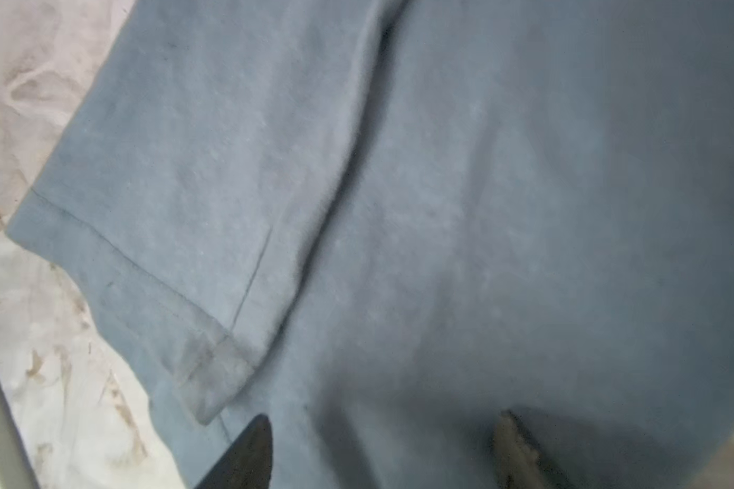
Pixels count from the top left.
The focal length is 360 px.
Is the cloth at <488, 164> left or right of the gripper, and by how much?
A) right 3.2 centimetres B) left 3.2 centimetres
A)
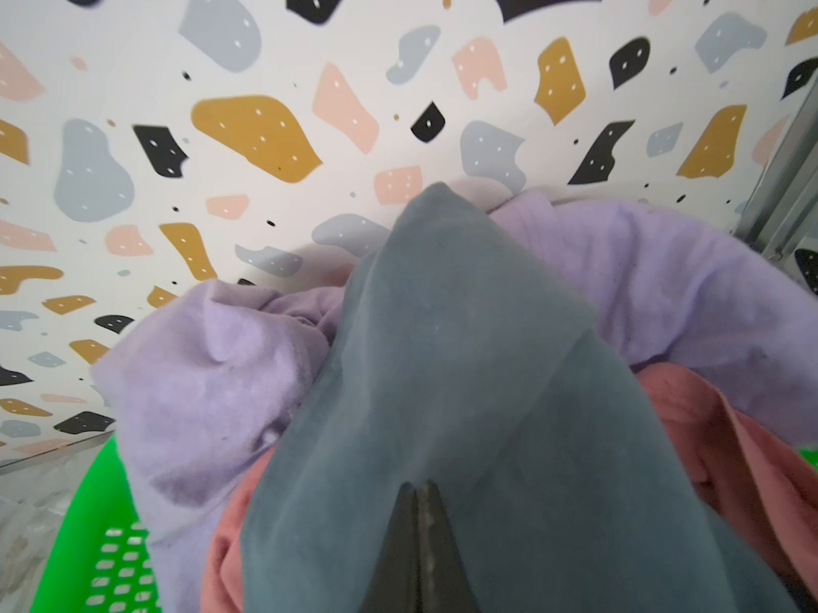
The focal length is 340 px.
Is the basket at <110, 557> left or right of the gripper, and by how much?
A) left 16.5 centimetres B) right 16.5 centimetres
A)
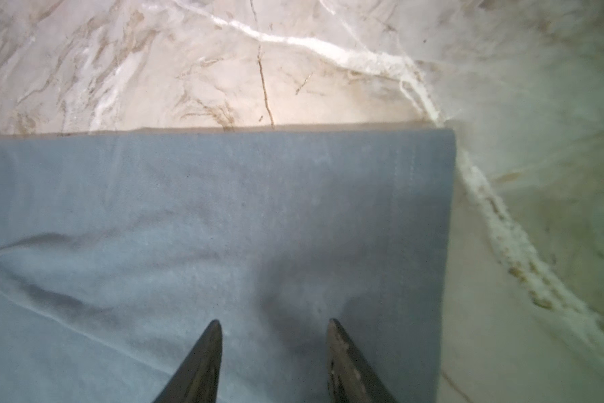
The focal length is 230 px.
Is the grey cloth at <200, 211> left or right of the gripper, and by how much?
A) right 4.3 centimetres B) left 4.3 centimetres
B)
